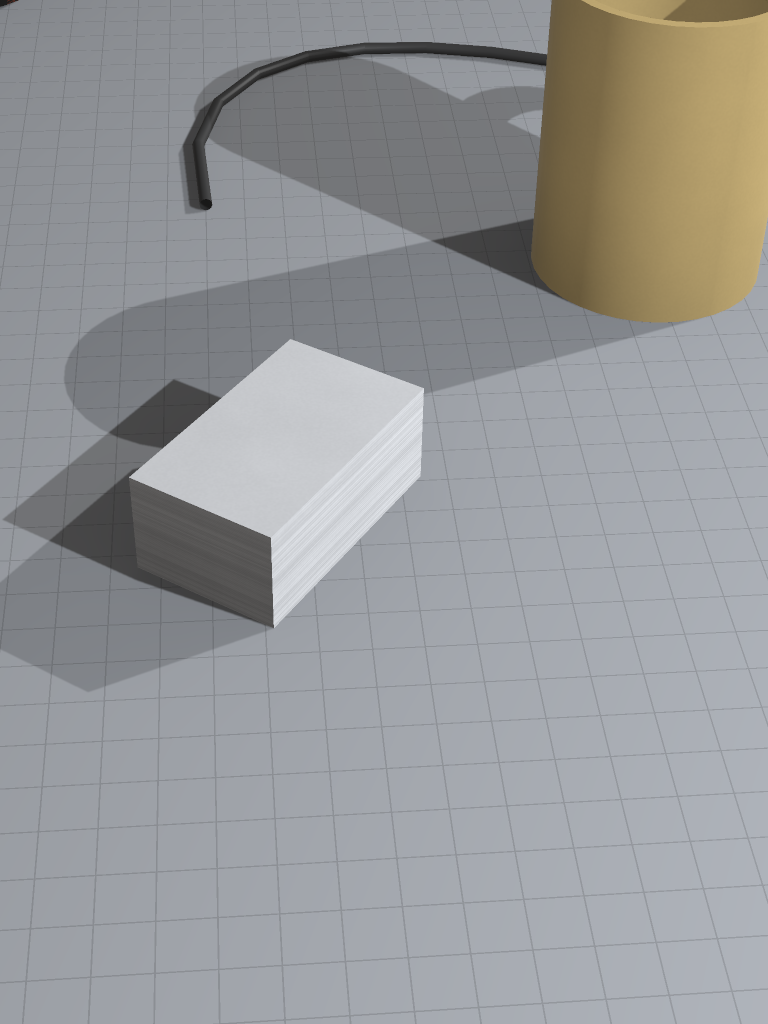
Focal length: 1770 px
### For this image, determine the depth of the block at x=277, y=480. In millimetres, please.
403 millimetres

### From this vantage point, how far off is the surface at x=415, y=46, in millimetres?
633 millimetres

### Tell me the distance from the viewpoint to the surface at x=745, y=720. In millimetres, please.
386 millimetres

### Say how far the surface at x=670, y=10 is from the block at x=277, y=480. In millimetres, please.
206 millimetres

